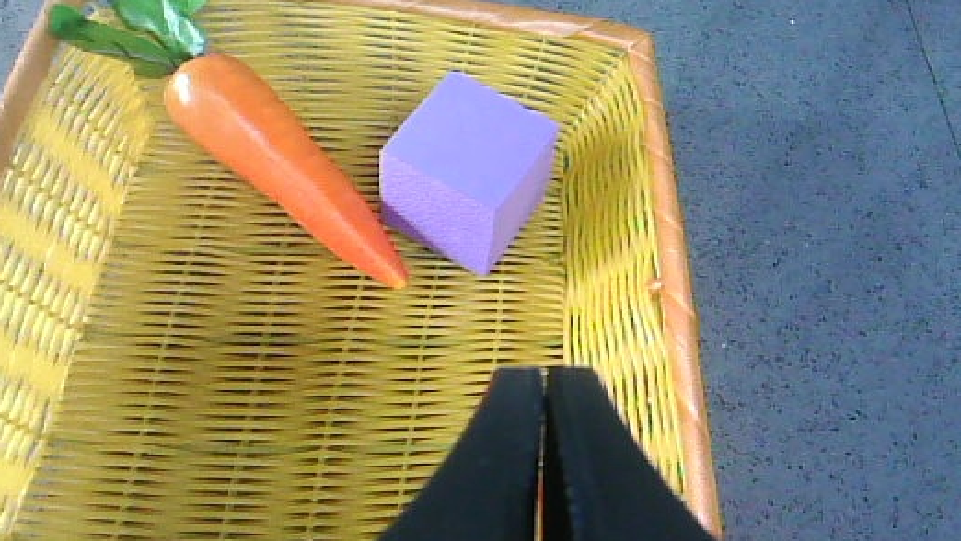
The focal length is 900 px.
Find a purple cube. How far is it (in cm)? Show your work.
Location: (468, 161)
Edge pixels: (423, 244), (505, 96)
Apparent size = √((505 - 423)² + (244 - 96)²) = 169 px
Real size ≈ 8.0 cm
Distance = focal length × real size / apparent size = 900 × 8.0 / 169 = 42.6 cm
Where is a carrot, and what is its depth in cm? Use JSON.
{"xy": [227, 109], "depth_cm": 40.4}
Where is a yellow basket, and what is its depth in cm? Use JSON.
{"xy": [203, 413], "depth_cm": 37.8}
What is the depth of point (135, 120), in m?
0.44
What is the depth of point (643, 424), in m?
0.37
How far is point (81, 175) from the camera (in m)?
0.40
